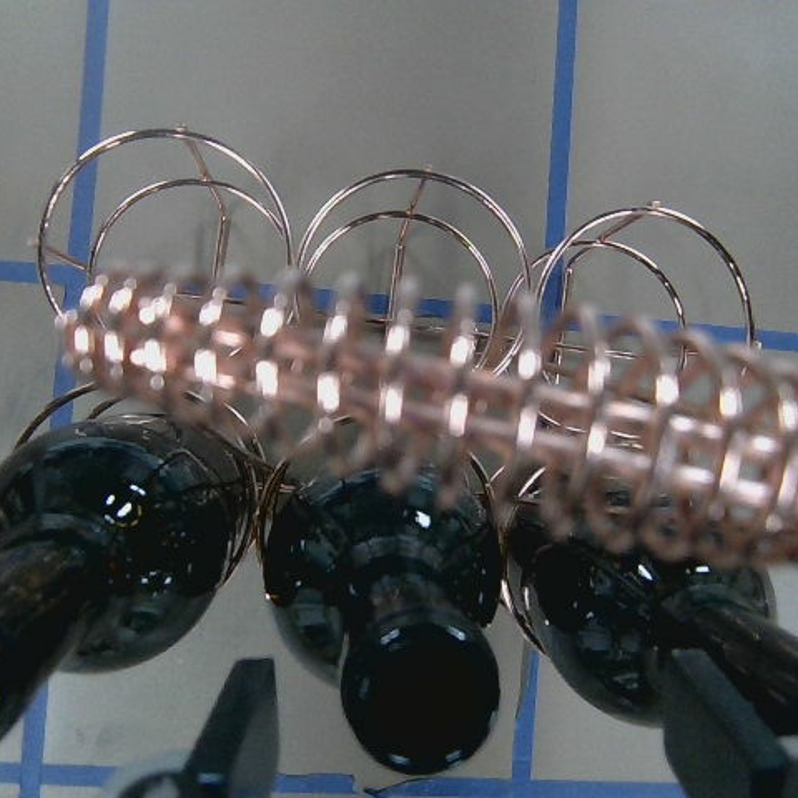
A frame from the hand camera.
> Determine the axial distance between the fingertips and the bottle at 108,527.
2.8 cm.
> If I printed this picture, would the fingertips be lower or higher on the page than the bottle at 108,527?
Lower.
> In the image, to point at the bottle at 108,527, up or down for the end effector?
Up.
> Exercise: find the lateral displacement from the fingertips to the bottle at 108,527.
Left 8.5 cm.
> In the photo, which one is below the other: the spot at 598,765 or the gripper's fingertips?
The spot at 598,765.
